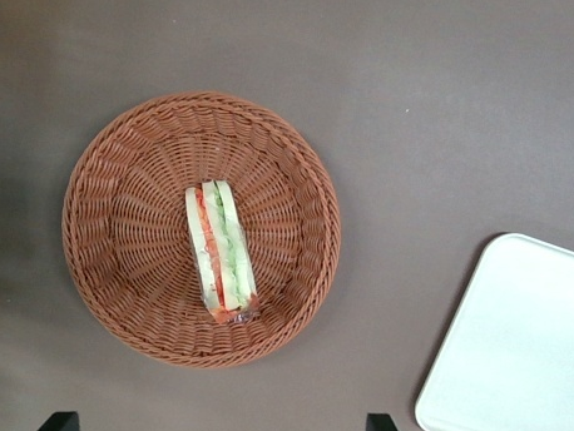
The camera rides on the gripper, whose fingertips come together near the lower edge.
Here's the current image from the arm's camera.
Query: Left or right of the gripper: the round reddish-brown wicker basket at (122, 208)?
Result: Pretty sure it's left.
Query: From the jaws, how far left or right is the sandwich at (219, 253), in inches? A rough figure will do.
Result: Looks like 1 in left.
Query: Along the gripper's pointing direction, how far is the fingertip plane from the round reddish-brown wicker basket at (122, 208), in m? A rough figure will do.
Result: It's 0.40 m.
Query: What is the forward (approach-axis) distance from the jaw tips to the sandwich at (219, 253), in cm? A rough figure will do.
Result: About 31 cm along the axis.
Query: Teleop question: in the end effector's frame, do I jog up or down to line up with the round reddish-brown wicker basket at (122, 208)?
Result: The gripper should go up.
